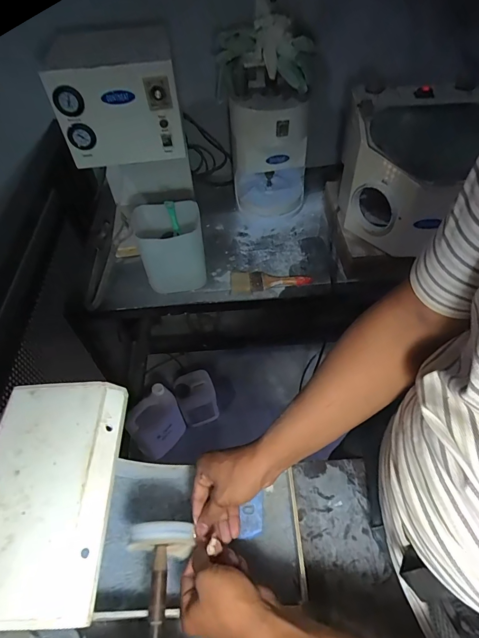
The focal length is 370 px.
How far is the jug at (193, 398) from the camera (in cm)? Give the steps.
Edge pixels: (187, 373), (206, 424)
Real span ≈ 20.7 cm
Span in pixels = sqrt((206 - 187)^2 + (424 - 373)^2) = 54 px
Depth = focal length * real span / span in pixels = 370 * 20.7 / 54 = 141.8 cm
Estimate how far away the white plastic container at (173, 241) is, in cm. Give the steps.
Edge pixels: (164, 202), (175, 293)
Real span ≈ 21.8 cm
Span in pixels = sqrt((175 - 164)^2 + (293 - 202)^2) = 92 px
Depth = focal length * real span / span in pixels = 370 * 21.8 / 92 = 87.7 cm
